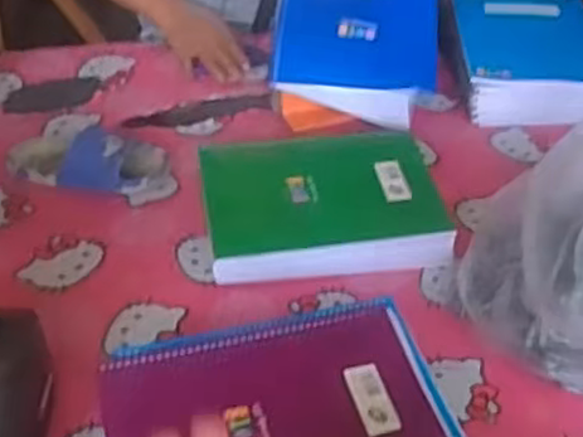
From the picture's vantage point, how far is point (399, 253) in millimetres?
932

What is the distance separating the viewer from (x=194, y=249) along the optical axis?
3.206 feet

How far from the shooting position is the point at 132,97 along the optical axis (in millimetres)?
1255

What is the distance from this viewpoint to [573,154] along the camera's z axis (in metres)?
0.843

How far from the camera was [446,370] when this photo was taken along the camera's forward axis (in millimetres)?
822

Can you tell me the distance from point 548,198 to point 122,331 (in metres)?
0.434

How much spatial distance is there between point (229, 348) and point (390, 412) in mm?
159

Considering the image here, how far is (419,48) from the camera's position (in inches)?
44.62

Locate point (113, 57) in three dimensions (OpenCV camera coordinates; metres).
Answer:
(-0.249, -0.228, 1.344)

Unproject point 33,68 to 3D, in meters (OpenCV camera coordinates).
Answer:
(-0.349, -0.202, 1.306)

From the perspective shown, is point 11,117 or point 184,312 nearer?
point 184,312

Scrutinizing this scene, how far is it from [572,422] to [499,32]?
2.259ft

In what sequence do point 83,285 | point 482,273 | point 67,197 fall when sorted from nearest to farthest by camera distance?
point 482,273, point 83,285, point 67,197

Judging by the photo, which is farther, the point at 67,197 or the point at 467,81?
the point at 467,81

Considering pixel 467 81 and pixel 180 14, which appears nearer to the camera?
pixel 467 81

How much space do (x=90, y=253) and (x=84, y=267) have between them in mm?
22

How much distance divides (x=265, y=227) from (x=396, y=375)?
279 mm

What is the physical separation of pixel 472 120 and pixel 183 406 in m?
0.650

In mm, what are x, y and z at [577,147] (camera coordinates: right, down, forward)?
(286, -71, 847)

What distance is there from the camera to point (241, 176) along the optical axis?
98.8 cm

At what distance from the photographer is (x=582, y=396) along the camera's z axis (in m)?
0.788

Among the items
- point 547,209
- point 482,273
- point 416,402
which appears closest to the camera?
point 416,402

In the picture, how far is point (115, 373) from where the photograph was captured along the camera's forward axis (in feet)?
2.386
